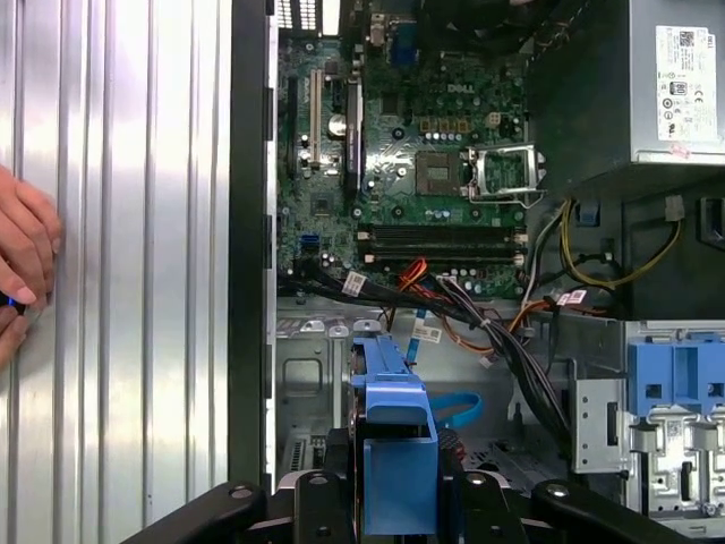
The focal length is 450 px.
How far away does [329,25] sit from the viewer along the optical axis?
15.96 inches

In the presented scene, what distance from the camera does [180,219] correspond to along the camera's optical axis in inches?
16.85

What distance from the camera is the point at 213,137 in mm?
433

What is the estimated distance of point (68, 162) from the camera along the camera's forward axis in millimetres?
419

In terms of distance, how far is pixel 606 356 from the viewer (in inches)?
12.22

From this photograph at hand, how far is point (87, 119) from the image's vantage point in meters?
0.42

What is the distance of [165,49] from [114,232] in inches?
7.23

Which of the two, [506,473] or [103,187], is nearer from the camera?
[506,473]

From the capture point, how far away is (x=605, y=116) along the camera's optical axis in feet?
1.06

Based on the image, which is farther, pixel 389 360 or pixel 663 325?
pixel 663 325

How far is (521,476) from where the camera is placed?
37.0 centimetres

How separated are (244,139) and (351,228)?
0.577 feet

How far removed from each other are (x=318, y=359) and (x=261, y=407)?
0.558ft

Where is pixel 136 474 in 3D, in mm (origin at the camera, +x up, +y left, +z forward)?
(-186, 211, 420)

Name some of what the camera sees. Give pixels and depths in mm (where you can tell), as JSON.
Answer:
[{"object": "ribbed aluminium table", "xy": [137, 226], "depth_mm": 424}, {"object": "thin light-blue flat cable", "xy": [474, 407]}]

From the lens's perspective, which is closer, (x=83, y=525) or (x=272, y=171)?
(x=272, y=171)

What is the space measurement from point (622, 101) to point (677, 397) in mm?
200

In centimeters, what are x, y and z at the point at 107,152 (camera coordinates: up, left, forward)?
(11.8, 24.0, 42.2)
